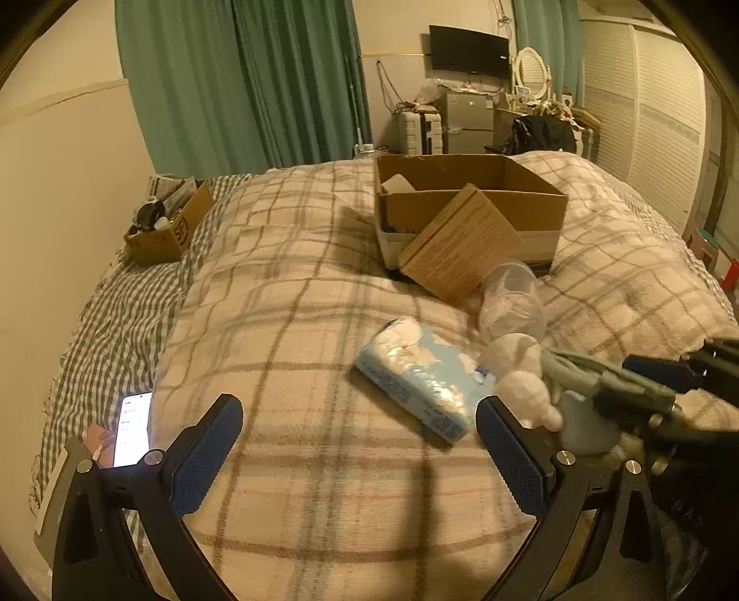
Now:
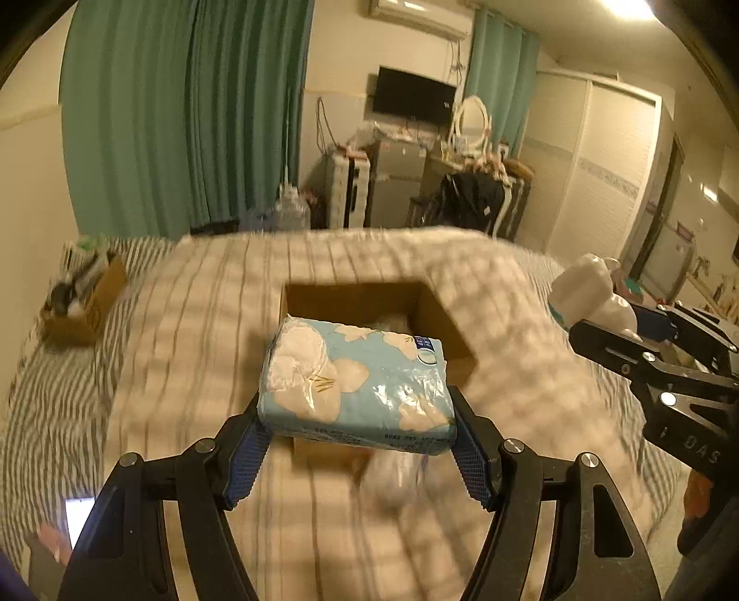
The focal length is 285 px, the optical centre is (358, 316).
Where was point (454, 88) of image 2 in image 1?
[506, 40]
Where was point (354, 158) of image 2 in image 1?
[423, 112]
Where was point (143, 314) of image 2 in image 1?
[235, 207]
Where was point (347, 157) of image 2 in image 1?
[417, 112]
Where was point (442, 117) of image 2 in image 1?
[501, 69]
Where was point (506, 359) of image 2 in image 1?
[593, 228]
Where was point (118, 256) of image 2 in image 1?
[205, 185]
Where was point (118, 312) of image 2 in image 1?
[207, 219]
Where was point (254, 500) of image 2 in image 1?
[348, 305]
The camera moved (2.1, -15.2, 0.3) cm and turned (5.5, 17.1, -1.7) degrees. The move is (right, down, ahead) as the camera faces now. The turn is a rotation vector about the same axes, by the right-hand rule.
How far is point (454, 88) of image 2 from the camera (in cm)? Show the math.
Match in image 1: (506, 40)
Lens distortion: too large to triangulate
Estimated depth ≈ 180.7 cm
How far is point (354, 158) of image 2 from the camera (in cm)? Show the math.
Match in image 1: (423, 112)
Lens distortion: too large to triangulate
Estimated depth ≈ 179.6 cm
